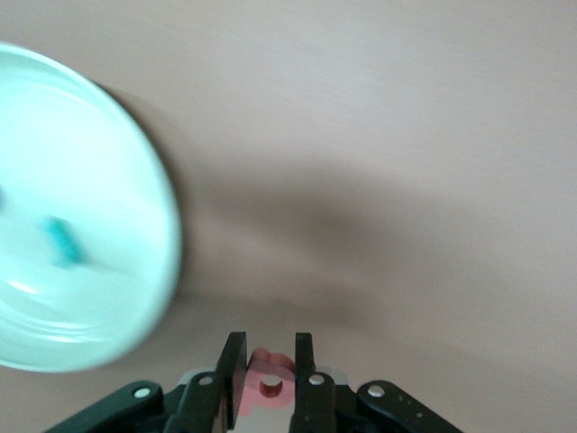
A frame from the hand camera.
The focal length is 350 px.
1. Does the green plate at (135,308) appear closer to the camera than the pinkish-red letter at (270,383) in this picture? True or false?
False
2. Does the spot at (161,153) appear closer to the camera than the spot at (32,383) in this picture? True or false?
True
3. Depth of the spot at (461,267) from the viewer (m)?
Estimated at 0.215 metres.
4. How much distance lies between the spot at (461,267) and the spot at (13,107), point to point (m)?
Roughly 0.291 metres in a straight line.
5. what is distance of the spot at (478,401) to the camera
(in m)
I'd estimate 0.235 metres.
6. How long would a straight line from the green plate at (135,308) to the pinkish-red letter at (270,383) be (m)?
roughly 0.115 metres
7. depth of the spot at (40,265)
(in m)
Close to 0.235 metres.
